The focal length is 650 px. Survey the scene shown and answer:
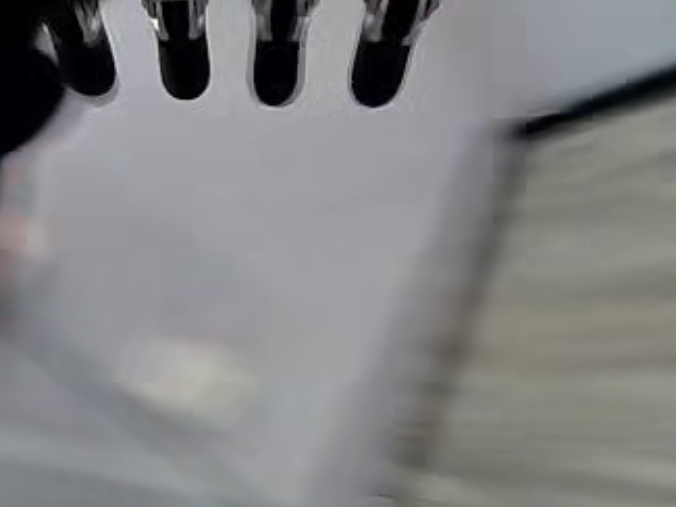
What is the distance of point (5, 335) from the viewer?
2.014 feet

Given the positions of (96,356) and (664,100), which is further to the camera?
(664,100)

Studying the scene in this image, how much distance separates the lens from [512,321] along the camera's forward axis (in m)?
0.979

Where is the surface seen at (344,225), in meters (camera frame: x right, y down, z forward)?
(0.007, -0.042, 0.965)

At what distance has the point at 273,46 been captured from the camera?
0.158 meters

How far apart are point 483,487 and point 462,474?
3.5cm

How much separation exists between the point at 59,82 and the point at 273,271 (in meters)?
0.797

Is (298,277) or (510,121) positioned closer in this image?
(298,277)

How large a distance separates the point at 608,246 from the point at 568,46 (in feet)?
1.256

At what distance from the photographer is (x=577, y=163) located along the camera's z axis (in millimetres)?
1086

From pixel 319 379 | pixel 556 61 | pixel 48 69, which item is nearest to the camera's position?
pixel 48 69

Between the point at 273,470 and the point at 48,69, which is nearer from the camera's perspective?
the point at 48,69

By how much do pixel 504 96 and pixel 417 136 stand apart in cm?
24.7

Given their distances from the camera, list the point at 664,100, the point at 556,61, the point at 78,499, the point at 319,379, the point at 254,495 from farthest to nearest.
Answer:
the point at 556,61
the point at 664,100
the point at 319,379
the point at 254,495
the point at 78,499

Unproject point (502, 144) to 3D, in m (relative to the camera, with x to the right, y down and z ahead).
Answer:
(0.294, -0.203, 1.271)

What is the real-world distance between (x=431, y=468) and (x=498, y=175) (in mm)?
564

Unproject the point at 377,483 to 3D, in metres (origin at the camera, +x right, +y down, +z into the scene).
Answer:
(0.050, 0.309, 0.911)

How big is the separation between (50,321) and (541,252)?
703mm

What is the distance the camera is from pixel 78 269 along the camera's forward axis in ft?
2.233

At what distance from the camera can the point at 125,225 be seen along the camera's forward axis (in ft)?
2.395

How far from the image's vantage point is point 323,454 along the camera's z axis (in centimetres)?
85.9

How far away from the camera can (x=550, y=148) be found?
1146mm

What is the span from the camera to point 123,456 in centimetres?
67.6
